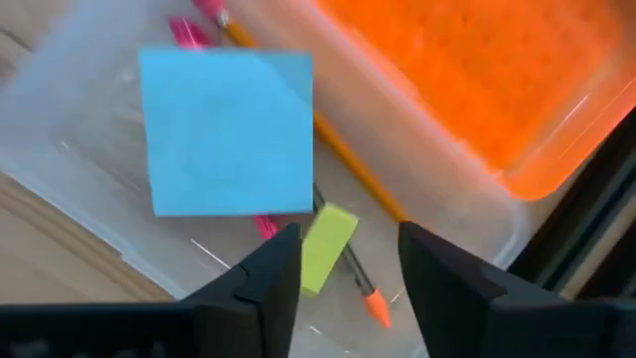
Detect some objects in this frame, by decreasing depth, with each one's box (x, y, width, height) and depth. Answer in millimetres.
- orange plastic basket: [318, 0, 318, 199], 195 mm
- black pencil: [313, 185, 78, 143], 193 mm
- green eraser: [301, 203, 58, 92], 164 mm
- yellow pencil: [225, 23, 182, 199], 163 mm
- pink pen: [169, 17, 109, 223], 159 mm
- clear plastic bin: [0, 0, 530, 357], 159 mm

